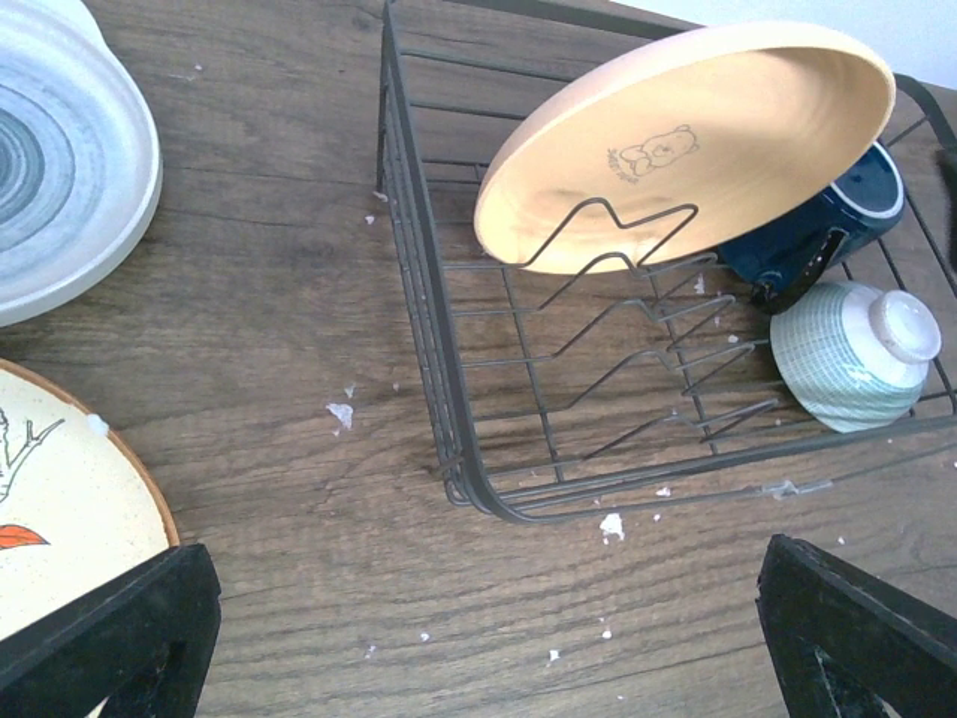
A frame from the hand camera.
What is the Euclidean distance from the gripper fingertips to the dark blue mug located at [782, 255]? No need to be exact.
Around 37 centimetres, I'd say.
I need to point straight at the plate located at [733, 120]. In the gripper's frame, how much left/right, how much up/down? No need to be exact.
Move the gripper 12 centimetres right and 6 centimetres up.
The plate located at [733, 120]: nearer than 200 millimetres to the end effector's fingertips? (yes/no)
no
